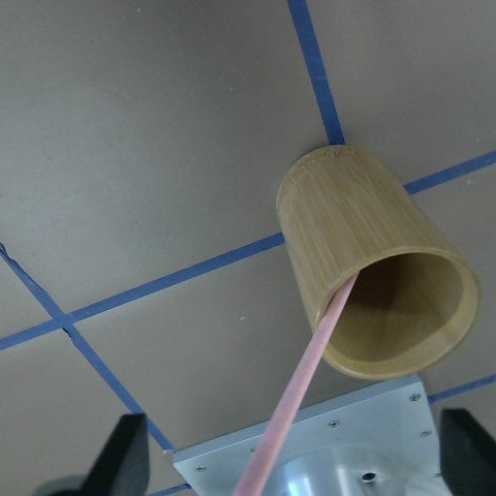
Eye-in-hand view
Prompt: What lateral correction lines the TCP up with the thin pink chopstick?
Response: left by 0.5 in

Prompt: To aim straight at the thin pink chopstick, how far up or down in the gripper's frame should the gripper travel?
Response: down by 0.7 in

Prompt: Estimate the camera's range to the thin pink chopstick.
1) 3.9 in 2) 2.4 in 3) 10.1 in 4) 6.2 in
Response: 4

